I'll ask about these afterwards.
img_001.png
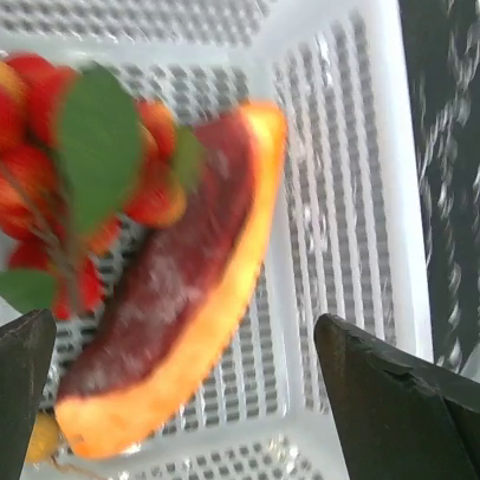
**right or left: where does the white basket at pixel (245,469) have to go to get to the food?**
left

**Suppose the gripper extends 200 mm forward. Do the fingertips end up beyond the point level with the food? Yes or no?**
yes

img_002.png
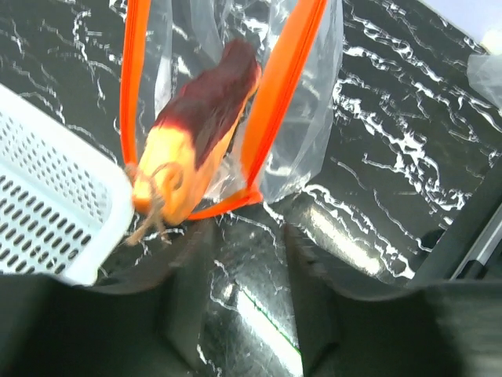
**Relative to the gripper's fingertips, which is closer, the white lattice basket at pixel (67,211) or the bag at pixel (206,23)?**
white lattice basket

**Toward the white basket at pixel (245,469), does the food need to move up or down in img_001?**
down

